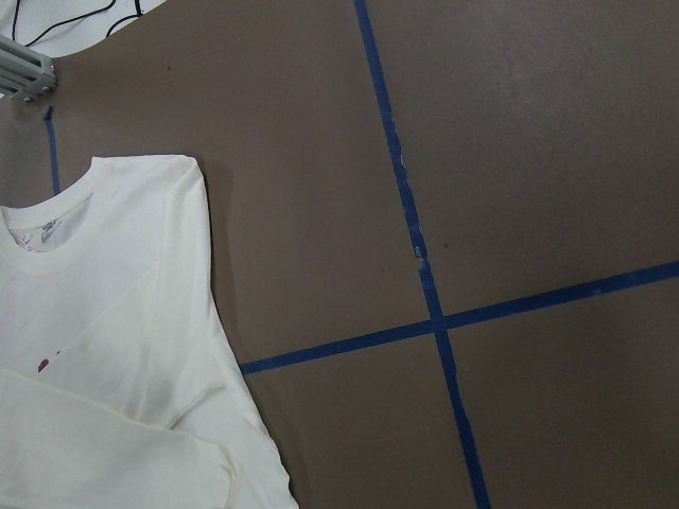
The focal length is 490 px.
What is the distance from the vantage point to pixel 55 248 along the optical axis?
0.56 meters

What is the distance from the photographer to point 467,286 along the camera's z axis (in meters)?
0.37

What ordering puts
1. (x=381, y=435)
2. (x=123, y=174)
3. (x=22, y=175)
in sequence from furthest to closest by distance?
(x=22, y=175)
(x=123, y=174)
(x=381, y=435)

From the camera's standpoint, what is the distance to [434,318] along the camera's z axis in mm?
376

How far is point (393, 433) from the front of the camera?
0.38 m

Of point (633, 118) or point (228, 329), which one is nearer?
point (633, 118)

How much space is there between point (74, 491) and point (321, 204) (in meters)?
0.39

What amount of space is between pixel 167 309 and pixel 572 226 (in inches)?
14.49

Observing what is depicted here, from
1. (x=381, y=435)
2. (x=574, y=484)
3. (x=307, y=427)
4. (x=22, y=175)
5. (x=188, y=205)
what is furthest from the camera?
(x=22, y=175)

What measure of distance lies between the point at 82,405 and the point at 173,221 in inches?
8.69

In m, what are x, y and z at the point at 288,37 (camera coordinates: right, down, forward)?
(-0.050, -0.203, 0.461)

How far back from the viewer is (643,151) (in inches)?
13.04

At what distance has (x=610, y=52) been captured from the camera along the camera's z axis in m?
0.35

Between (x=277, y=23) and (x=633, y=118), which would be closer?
(x=633, y=118)

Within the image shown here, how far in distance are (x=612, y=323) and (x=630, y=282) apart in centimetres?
3.0

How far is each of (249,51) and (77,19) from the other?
0.45 metres

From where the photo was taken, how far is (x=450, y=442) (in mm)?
361

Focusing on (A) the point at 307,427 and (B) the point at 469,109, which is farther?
(A) the point at 307,427

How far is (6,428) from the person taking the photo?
557mm

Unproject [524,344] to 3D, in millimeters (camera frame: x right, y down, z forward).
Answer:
(131, 65, 349)

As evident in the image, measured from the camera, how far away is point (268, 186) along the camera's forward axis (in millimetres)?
452

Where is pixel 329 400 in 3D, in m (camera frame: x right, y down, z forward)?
(-0.009, 0.121, 0.404)

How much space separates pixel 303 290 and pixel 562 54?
0.27m
